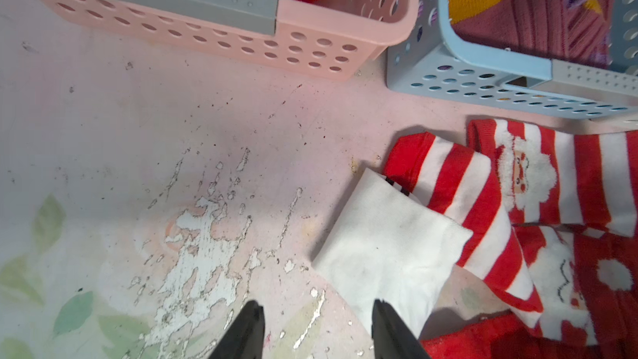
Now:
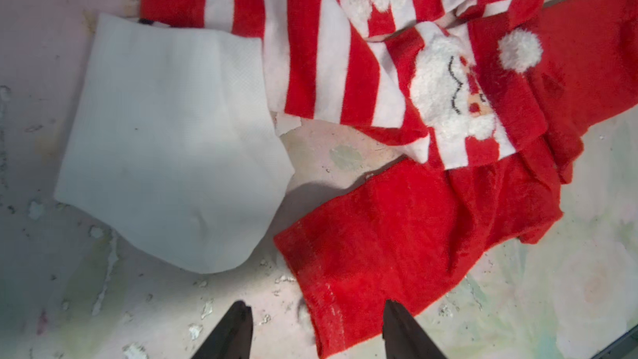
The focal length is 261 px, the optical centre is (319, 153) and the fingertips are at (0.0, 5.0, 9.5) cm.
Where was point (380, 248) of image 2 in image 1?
out of view
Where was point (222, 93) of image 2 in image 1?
[438, 250]
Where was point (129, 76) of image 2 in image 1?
[382, 216]
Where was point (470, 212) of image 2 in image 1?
out of view
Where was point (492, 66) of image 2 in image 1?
[590, 274]
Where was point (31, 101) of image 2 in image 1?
[309, 201]
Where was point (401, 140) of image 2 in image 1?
[519, 306]
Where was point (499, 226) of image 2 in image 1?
out of view
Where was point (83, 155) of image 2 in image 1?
[342, 250]
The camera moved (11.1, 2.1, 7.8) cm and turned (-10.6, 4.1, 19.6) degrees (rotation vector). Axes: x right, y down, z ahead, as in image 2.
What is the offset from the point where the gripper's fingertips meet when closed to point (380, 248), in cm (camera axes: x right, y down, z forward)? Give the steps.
Match in image 1: out of view, so can't triangulate
Estimated depth ~ 14.4 cm
Right of the camera ~ 3.4 cm
Down from the camera ~ 4.9 cm
From the fingertips = (right, down, depth) - fingertips = (3.4, 4.9, 14.4) - (0.0, 5.0, 9.5) = (3.4, -0.1, 4.9) cm
Between the fingers? no
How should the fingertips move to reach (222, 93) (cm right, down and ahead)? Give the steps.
Match in image 1: (438, 250)
Lens distortion: small
Corrected for the turn = (438, 250) rotated by (10.6, -4.1, -19.6) degrees = (429, 158)
Parallax in x = 429 - 222 = 207 px
Pixels from centre = 429 - 319 = 110 px
Depth = (focal length * move right - pixels from centre * move ahead) / parallax = (261 * 11.1 - 110 * 7.8) / 207 = (2897.1 - 858) / 207 = 2039.1 / 207 = 9.9 cm
Right of the camera ~ -3.7 cm
Down from the camera ~ -2.1 cm
From the fingertips = (right, down, depth) - fingertips = (-3.7, -2.1, 9.9) - (0.0, 5.0, 9.5) = (-3.7, -7.1, 0.4) cm
Between the fingers? no
